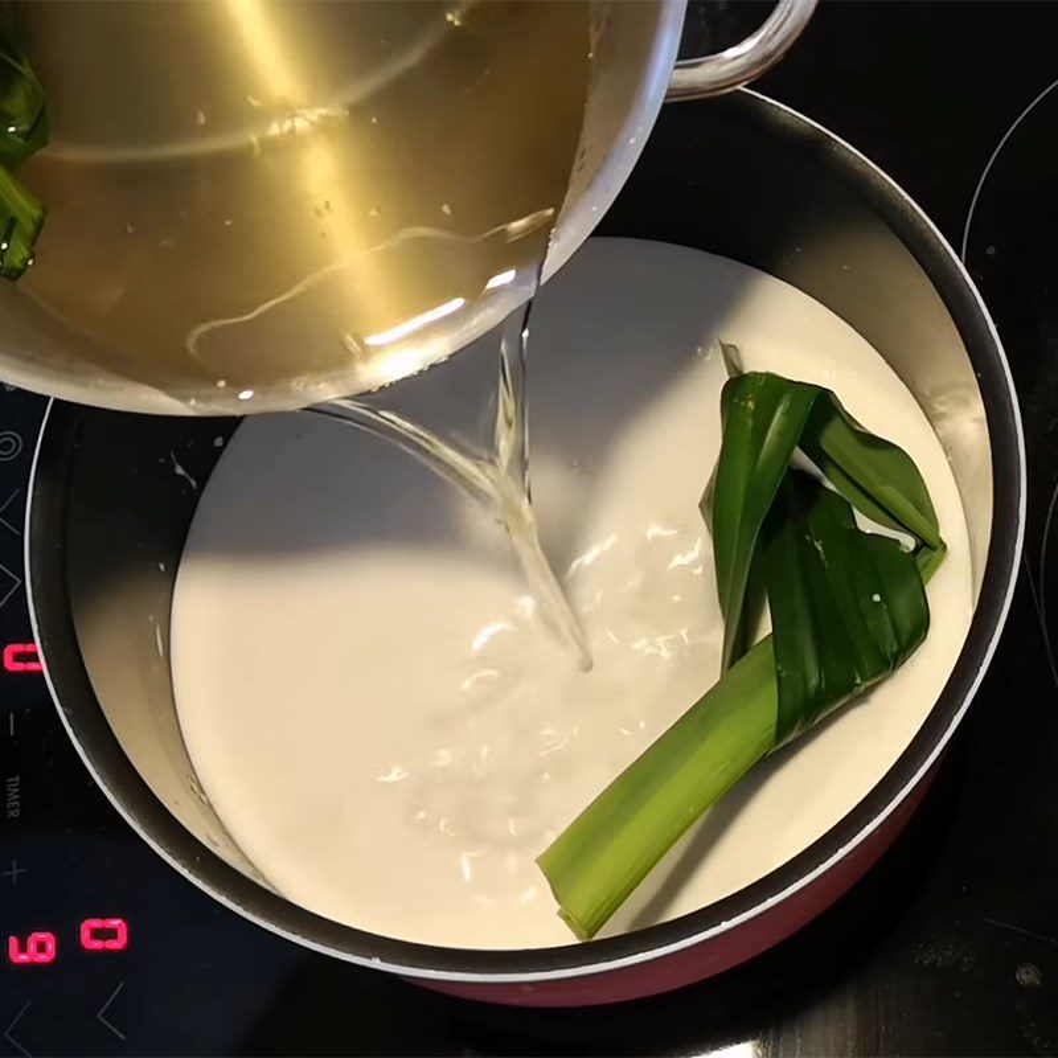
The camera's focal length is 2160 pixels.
camera depth of the pandan leaf at x=812, y=622	18.4 inches
spatial distance the pandan leaf at x=812, y=622 to the spot at pixel x=134, y=439	6.7 inches
distance the spot at pixel x=150, y=599 to the spot at pixel x=1037, y=405	8.6 inches
